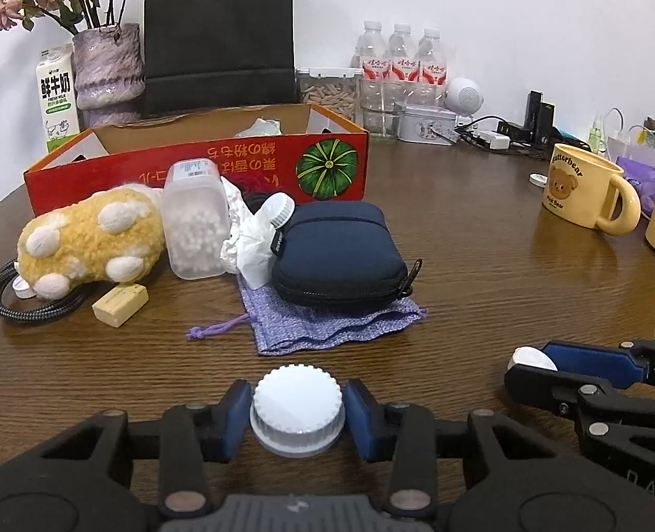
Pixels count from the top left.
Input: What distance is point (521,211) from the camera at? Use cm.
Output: It's roughly 39.8 cm from the lens.
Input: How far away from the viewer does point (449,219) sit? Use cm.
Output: I'd say 35.7 cm.
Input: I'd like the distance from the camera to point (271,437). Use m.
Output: Point (271,437) sits about 0.141 m away.
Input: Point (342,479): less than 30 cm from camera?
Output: yep
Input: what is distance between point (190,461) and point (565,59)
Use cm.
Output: About 105.5 cm apart.
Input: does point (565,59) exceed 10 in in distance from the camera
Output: yep
